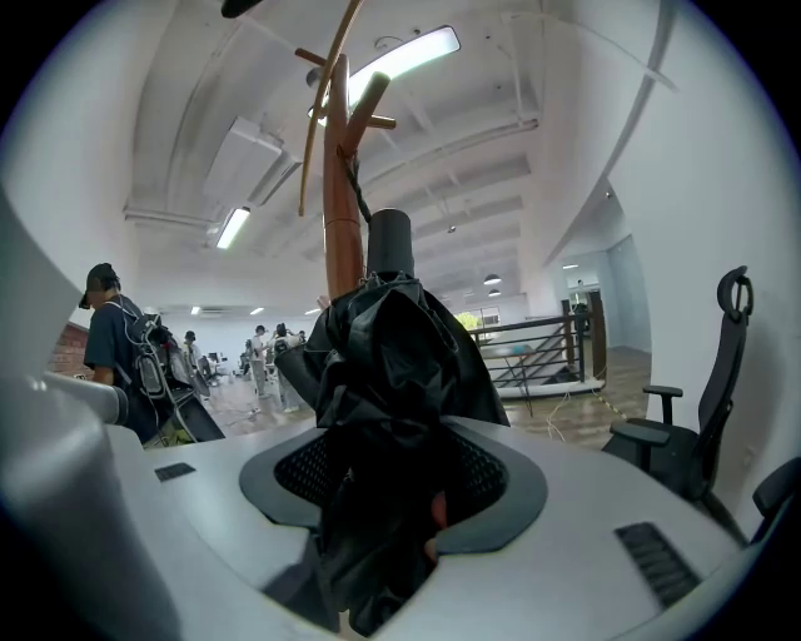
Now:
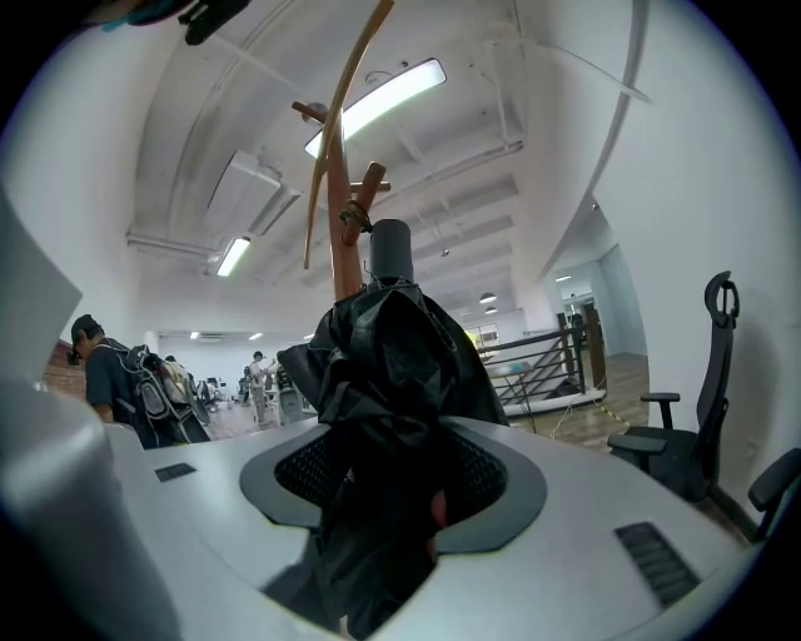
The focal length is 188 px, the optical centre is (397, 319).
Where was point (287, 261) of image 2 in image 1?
[288, 232]
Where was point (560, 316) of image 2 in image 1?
[564, 302]
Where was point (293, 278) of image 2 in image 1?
[294, 251]
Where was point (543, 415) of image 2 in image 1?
[541, 399]
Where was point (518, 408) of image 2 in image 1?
[517, 391]
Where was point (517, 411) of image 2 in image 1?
[515, 393]
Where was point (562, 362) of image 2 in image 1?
[563, 349]
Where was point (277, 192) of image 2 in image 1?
[278, 159]
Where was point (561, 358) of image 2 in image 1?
[562, 345]
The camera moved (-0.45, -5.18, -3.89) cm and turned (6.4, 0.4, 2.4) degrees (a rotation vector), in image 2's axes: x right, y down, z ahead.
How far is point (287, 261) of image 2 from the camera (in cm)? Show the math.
Same point in image 1: (288, 232)
Lens distortion: too large to triangulate
Depth by eye ≈ 338.2 cm
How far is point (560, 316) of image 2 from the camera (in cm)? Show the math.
Same point in image 1: (564, 302)
Lens distortion: too large to triangulate
Depth by eye ≈ 268.5 cm
